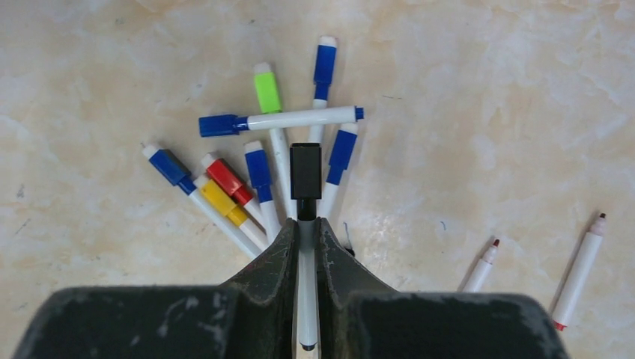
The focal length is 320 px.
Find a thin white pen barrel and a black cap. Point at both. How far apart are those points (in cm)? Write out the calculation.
Thin white pen barrel: at (306, 299), depth ~ 13.5 cm
Black cap: at (305, 170), depth ~ 13.4 cm
Difference across the image ~ 5.4 cm
Depth difference = 13.5 - 13.4 = 0.1 cm
Total distance = sqrt(difference across the image**2 + depth difference**2) = sqrt(5.4**2 + 0.1**2) = 5.4 cm
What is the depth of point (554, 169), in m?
0.221
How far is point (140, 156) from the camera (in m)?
0.218
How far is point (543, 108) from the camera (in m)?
0.217
